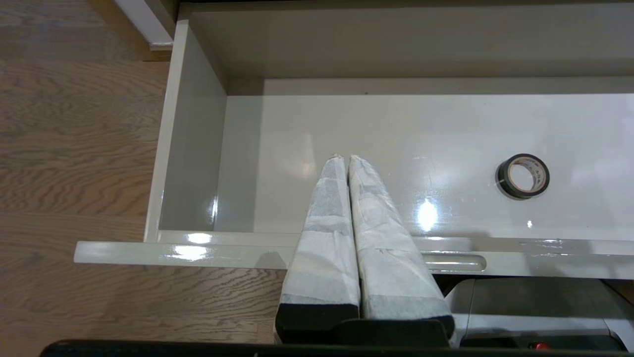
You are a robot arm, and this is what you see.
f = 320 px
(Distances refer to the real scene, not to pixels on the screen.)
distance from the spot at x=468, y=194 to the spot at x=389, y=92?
20.0cm.
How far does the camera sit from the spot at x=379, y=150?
49.6cm.
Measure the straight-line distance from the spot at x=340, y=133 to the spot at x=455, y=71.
20.4cm.
